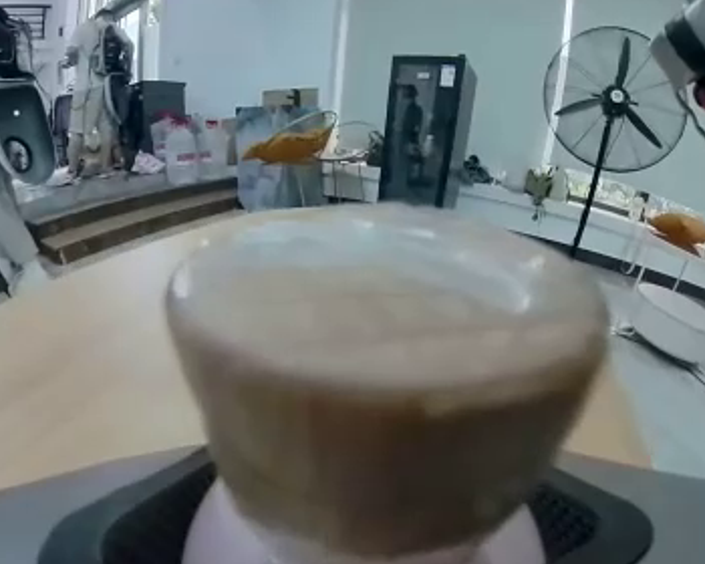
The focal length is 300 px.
Q1. What is the depth value of the spot at pixel (347, 51)? Tell me briefly.
A1. Somewhere near 2.27 metres.

Q2. How much more remote from the camera is the spot at pixel (232, 148) than the spot at pixel (353, 77)? Tell me briefly.
A2. The spot at pixel (232, 148) is 0.48 metres farther back.

Q3. What's the camera depth reading for the spot at pixel (538, 224)? Tell me briefly.
A3. Around 2.07 metres.

Q4. Quick one: the spot at pixel (399, 31) nearer the lens than the spot at pixel (593, 41)?
A4. nope

Q5. From this vantage point, how far off is the spot at pixel (174, 206)? Tell me briefly.
A5. That's 2.08 metres.

Q6. Can you measure the spot at pixel (538, 224) to the spot at pixel (232, 148)? Tell me briefly.
A6. About 2.87 metres.

